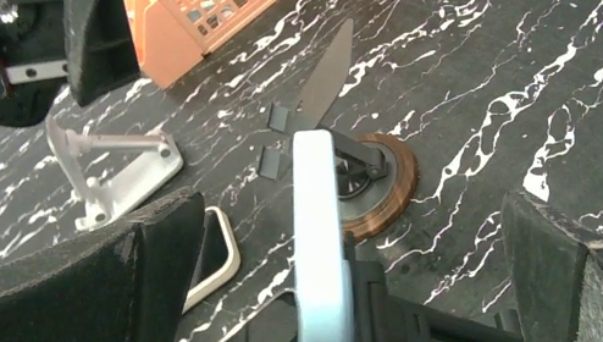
distance from camera to the point at (x=11, y=51)	336 mm
the point at (x=108, y=207) depth from viewpoint	549 mm
farther of the point at (x=234, y=185) and the point at (x=582, y=197)	the point at (x=234, y=185)
the point at (x=410, y=312) depth value	212 mm
